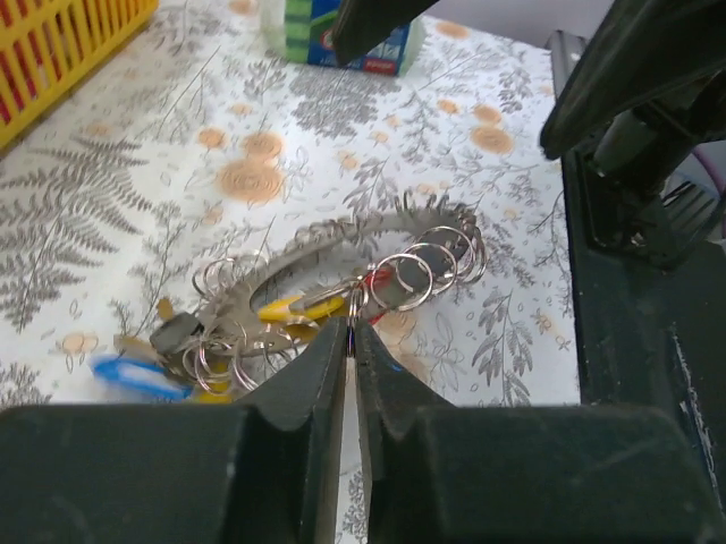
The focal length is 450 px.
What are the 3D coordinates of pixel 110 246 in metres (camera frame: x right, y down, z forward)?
(-0.145, -0.018, 0.262)

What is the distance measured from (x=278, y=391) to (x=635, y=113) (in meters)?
0.376

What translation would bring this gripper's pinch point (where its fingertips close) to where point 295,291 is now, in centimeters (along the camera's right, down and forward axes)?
(-3.3, -0.9, 11.5)

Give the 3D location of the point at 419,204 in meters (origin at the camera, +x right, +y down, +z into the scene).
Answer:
(0.048, -0.053, 0.329)

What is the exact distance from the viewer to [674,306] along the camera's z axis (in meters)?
0.308

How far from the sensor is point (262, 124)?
0.358 meters

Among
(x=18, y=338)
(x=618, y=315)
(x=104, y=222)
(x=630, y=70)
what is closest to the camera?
(x=630, y=70)

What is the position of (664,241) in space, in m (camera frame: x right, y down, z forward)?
(0.240, -0.026, 0.340)

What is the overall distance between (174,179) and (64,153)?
7.8 centimetres

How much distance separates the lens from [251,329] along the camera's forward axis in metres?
0.221

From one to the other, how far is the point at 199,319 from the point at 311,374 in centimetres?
14.1

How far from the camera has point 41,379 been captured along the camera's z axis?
0.210 m

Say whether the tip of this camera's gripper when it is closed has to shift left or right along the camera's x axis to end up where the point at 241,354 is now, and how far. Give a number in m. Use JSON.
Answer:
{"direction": "left", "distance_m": 0.051}

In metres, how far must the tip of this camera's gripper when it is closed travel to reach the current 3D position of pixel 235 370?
0.077

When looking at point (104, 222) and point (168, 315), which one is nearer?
point (168, 315)

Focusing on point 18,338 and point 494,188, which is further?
point 494,188

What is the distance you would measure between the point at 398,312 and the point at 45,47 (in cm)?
29.1

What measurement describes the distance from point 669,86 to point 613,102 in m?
0.029

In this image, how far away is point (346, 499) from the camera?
199 mm

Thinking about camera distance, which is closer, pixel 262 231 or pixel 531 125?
pixel 262 231

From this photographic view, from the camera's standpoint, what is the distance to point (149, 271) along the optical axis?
0.840ft

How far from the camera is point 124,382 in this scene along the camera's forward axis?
19.7 cm

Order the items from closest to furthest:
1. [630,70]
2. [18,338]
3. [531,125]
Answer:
[630,70]
[18,338]
[531,125]

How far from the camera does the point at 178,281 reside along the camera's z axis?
0.255 metres

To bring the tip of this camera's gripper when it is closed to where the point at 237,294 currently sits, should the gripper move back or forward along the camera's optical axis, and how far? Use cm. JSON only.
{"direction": "forward", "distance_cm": 9.0}

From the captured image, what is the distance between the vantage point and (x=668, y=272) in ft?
1.077

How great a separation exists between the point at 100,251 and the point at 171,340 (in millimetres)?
100
